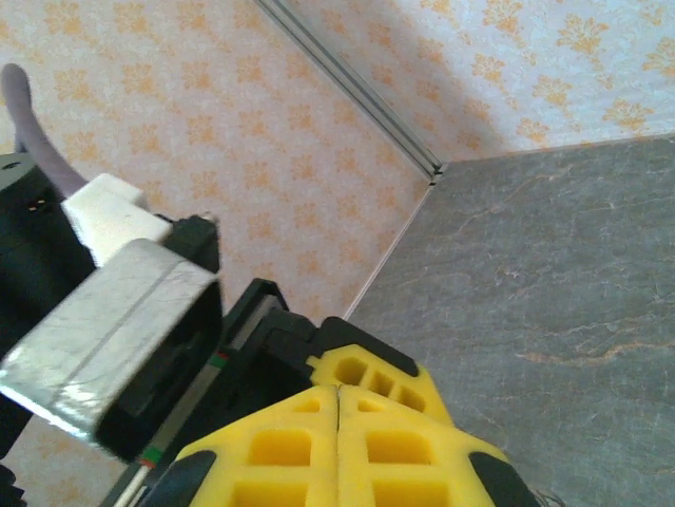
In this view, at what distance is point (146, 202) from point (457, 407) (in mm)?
458

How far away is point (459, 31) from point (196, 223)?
568mm

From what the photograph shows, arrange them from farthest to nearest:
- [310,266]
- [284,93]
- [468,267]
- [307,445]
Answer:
[310,266] > [284,93] > [468,267] > [307,445]

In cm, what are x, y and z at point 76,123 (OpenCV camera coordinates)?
(-41.6, -19.9, 64.0)

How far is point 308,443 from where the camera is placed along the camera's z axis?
7.0 centimetres

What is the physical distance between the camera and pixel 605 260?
0.453 metres

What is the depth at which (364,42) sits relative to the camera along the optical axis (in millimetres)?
703

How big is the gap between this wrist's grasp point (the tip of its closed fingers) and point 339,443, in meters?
0.028

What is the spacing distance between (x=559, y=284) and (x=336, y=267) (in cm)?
46.6

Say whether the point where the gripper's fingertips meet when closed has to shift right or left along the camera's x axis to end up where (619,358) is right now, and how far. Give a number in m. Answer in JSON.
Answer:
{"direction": "right", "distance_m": 0.261}

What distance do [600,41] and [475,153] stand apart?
34.1 cm

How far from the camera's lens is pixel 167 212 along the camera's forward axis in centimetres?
71.2

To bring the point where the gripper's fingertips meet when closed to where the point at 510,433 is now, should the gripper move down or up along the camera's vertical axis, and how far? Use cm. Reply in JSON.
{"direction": "down", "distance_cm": 15.2}

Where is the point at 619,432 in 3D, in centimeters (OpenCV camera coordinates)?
(23.8, 15.6, 35.0)

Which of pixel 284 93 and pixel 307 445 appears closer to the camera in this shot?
pixel 307 445

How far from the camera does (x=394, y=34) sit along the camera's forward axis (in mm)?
637

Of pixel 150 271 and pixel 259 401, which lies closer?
pixel 150 271

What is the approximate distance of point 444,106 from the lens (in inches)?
28.29

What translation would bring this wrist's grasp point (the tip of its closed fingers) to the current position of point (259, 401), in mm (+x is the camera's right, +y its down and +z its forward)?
(-28, 16, 46)

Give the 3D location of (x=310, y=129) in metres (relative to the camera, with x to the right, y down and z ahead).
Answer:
(-0.060, -0.234, 0.799)

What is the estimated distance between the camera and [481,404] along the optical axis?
46.3 centimetres

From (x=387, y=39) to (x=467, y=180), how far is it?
278 millimetres

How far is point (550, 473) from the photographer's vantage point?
370mm

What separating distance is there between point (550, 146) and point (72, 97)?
0.747 meters

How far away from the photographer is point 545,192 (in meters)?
0.585

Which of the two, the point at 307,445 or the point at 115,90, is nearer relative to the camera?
the point at 307,445

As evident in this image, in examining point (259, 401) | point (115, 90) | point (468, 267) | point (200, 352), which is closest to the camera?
point (200, 352)
